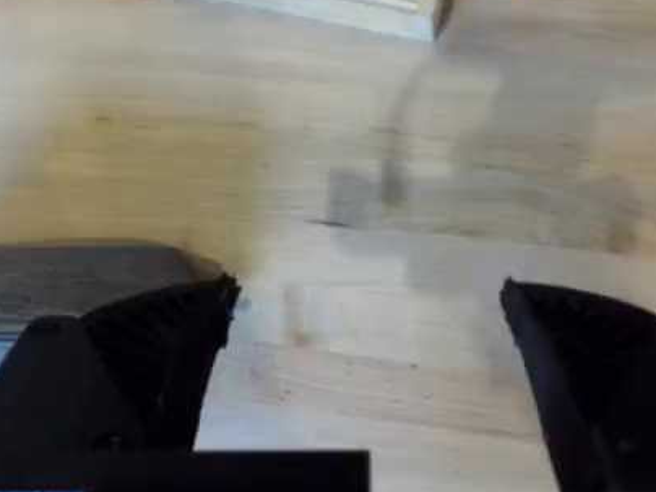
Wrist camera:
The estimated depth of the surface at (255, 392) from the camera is 447 millimetres.
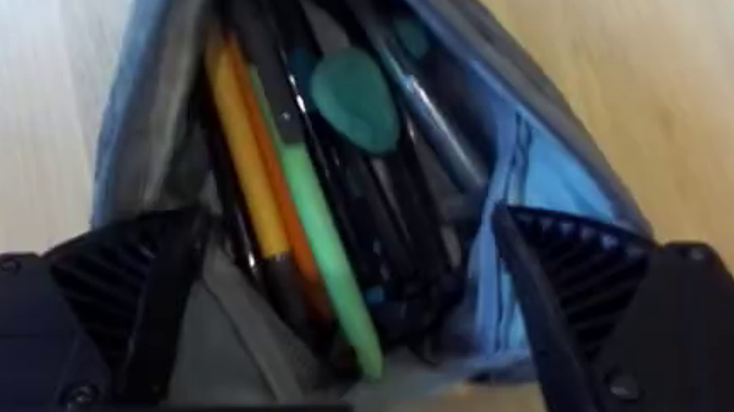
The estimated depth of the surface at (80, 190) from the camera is 235 millimetres.
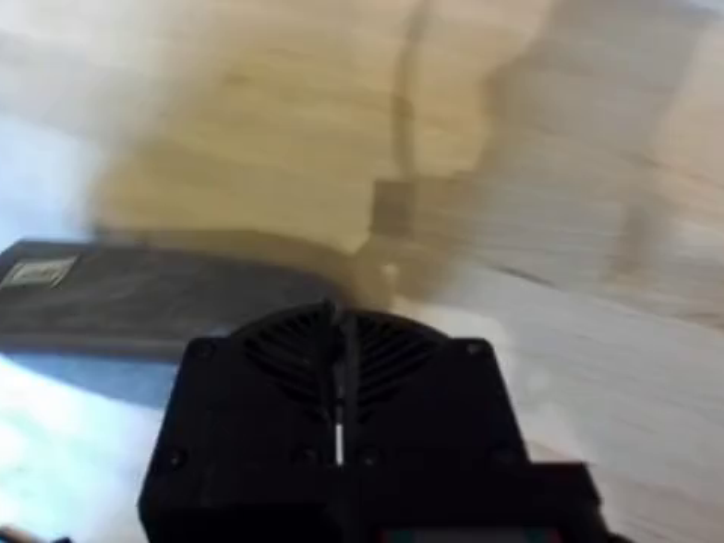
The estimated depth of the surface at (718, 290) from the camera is 257 millimetres.
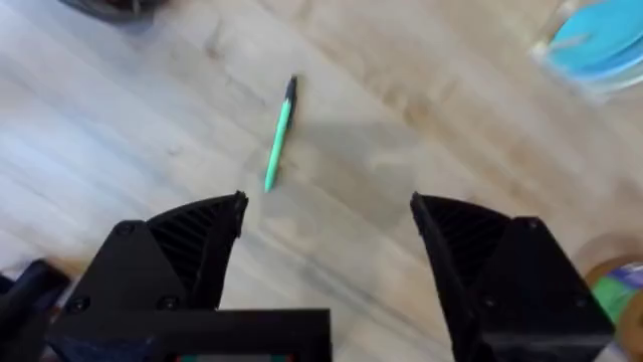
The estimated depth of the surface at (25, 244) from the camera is 437 millimetres.
